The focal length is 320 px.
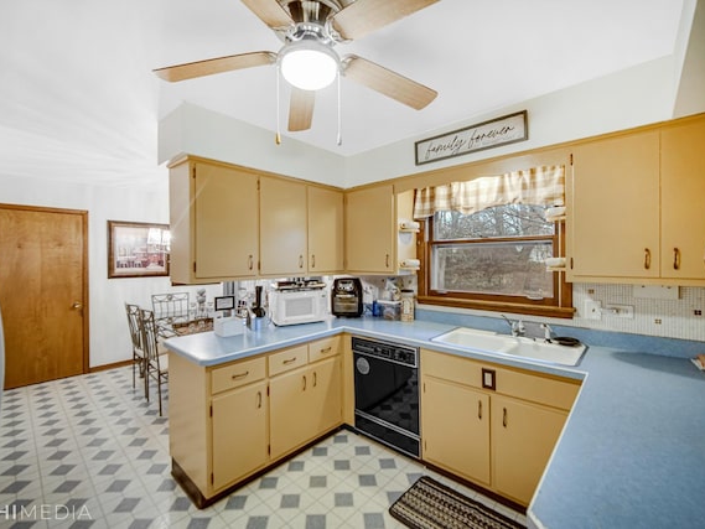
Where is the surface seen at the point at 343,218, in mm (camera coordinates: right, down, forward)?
(-92, -456, 3198)

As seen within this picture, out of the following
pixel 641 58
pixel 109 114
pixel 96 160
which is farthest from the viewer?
pixel 96 160

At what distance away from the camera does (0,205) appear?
343cm

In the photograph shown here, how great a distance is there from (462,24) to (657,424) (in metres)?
1.72

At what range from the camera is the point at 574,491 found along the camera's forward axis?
804mm

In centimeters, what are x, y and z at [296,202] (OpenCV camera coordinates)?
(-49, -54, 277)

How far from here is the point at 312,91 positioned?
153 cm

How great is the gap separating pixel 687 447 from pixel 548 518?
647 mm

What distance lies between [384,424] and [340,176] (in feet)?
7.33

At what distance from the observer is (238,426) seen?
197cm

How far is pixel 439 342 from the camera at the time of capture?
214 centimetres

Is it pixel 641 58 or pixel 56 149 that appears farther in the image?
pixel 56 149

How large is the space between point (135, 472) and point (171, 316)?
218 cm

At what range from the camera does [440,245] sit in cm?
291

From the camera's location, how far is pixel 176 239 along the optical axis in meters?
2.28

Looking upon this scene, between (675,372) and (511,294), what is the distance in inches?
39.5

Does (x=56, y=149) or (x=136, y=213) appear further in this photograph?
(x=136, y=213)

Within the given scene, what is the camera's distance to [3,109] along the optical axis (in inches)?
83.6

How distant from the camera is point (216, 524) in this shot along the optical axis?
5.72ft

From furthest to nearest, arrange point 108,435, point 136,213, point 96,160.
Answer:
point 136,213 > point 96,160 > point 108,435

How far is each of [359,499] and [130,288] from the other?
408 cm

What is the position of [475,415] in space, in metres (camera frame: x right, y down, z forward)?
(0.74, 0.91, 1.96)
